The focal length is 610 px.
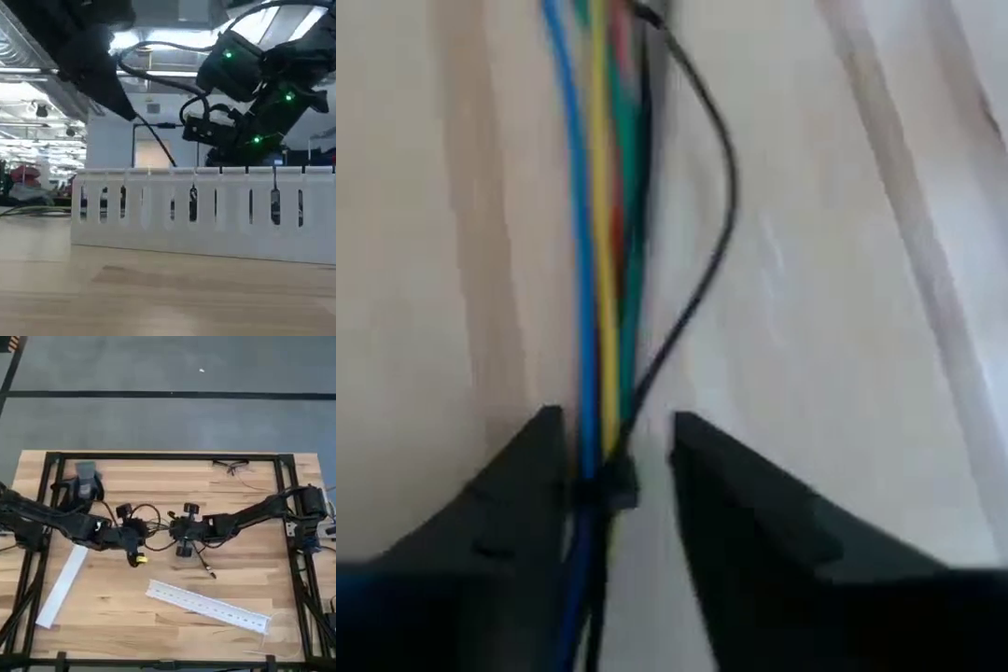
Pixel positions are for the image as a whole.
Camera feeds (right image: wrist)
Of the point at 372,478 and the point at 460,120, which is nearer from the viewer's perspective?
the point at 372,478

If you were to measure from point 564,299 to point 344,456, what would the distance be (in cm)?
4.7

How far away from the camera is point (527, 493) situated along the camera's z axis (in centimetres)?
6.9

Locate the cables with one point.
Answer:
(602, 224)

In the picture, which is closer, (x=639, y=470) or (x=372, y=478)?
(x=372, y=478)

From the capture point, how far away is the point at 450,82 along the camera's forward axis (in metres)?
0.112

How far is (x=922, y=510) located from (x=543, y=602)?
9.8 cm

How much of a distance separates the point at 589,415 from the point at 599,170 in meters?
0.051

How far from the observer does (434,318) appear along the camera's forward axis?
0.326 feet

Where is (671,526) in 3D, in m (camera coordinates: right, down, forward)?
(-0.001, 0.034, 0.112)

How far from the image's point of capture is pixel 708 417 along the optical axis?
0.395 feet

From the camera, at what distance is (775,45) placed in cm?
15.6

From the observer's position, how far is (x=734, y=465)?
8.3 centimetres

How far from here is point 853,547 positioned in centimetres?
6.4

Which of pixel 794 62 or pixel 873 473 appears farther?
pixel 794 62

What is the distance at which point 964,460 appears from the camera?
147mm

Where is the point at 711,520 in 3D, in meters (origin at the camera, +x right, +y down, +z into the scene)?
(0.005, 0.026, 0.086)

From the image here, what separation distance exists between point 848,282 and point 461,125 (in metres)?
0.092
